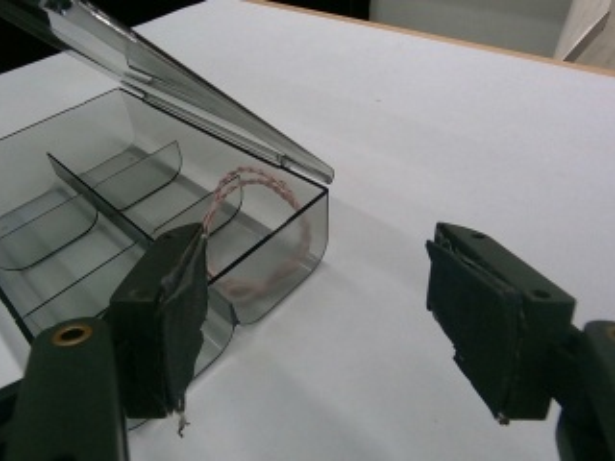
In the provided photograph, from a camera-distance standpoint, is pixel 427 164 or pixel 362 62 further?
pixel 362 62

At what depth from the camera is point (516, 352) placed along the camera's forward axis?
69mm

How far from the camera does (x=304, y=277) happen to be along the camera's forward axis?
0.20 meters

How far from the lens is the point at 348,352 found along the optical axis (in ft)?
0.57

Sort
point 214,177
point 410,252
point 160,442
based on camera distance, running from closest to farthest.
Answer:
point 160,442
point 410,252
point 214,177

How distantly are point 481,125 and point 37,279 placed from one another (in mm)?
290

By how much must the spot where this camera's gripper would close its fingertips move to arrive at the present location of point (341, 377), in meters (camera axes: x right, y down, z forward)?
(0.011, 0.052, 0.055)

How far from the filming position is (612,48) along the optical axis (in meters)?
1.81

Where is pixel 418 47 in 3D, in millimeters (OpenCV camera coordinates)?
(103, -172, 396)

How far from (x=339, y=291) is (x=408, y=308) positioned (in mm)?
32

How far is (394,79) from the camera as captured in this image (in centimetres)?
35.2

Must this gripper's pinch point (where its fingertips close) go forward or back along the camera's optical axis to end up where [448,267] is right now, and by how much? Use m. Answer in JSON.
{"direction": "back", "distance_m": 0.025}

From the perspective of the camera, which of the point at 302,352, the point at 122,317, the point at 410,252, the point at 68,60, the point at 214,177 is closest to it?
the point at 122,317

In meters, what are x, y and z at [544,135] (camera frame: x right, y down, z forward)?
(0.155, -0.062, 0.281)

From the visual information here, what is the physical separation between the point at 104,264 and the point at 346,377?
13.5 centimetres

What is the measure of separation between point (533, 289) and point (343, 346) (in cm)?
11.7

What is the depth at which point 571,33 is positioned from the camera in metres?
1.53

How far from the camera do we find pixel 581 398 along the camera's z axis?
6.3 centimetres

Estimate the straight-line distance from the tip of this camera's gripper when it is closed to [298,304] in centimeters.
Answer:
8.6

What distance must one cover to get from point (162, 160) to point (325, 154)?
0.346 ft

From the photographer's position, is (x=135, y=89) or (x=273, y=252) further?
(x=135, y=89)

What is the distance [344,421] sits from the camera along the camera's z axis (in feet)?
0.51

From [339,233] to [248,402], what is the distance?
0.10 m

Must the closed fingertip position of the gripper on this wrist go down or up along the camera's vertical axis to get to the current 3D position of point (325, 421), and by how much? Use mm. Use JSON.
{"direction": "down", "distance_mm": 65}

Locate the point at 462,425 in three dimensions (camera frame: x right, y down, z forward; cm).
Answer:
(5.5, 7.0, 15.3)

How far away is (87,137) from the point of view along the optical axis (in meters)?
0.27
